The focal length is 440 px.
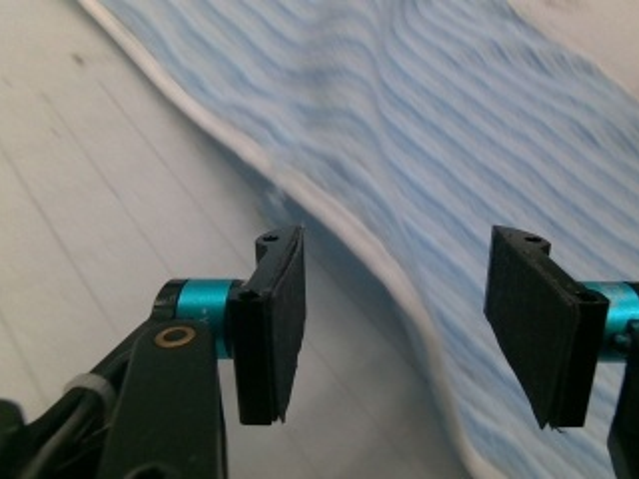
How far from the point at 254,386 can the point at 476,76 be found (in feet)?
0.735

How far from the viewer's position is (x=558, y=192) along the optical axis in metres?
0.192

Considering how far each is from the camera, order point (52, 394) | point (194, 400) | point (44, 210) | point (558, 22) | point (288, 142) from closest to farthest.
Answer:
point (194, 400) < point (52, 394) < point (44, 210) < point (288, 142) < point (558, 22)

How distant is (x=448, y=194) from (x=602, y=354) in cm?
11.2

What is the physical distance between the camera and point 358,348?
128 millimetres

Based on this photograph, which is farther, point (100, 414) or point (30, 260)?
point (30, 260)

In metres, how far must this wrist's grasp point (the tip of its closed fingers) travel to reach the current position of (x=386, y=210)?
0.050

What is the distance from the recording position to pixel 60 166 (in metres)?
0.148

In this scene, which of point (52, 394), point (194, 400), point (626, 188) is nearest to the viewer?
point (194, 400)

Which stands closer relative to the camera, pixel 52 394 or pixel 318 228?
pixel 52 394

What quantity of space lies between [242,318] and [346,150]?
0.112m

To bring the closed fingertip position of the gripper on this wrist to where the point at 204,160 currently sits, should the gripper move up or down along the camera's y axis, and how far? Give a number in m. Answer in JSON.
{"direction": "up", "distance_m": 0.036}

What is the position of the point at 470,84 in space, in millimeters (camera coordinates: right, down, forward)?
(83, -85, 231)

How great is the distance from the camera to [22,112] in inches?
6.26

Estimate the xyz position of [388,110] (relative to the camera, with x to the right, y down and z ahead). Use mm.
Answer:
(32, -60, 200)

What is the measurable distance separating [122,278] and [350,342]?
6.8cm

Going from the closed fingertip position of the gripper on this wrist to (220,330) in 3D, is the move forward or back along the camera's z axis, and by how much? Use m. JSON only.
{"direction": "back", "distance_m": 0.037}

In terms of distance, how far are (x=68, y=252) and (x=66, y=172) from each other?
0.105ft

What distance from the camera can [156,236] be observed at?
5.46 inches

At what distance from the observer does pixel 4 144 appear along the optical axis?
15.0 cm

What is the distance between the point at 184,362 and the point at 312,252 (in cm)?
7.9

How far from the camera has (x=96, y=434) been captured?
0.063 meters

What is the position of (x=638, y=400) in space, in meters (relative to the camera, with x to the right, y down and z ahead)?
(0.048, 0.024, 0.061)

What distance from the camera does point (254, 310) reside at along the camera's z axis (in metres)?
0.072

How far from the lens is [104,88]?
17.4cm

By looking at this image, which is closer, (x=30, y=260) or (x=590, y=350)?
(x=590, y=350)

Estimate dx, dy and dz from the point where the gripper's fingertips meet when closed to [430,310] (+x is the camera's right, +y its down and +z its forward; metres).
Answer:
(0.017, 0.016, 0.028)
